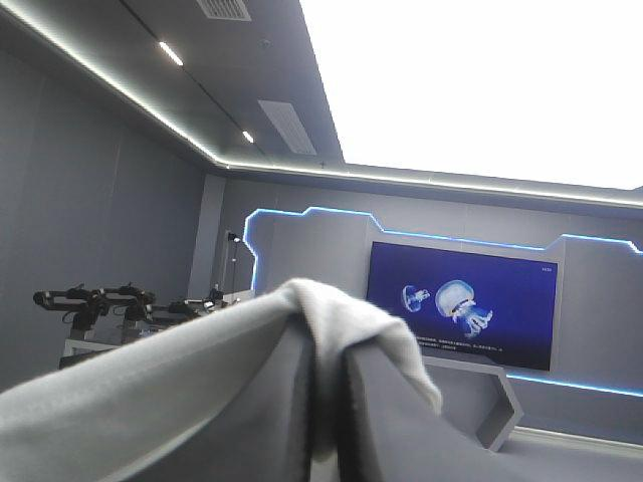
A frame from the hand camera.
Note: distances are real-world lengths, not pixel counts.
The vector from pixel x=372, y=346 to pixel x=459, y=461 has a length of 3.7 cm.
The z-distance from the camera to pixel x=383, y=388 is 8.4 cm.
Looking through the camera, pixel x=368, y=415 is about 7.6 cm away.
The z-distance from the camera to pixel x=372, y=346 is 10.0 cm.
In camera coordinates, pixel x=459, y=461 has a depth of 6.4 cm.
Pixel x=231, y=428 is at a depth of 7.2 cm.
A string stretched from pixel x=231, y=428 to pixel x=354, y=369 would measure 2.7 cm.
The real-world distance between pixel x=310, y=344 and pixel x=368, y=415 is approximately 2.6 cm.
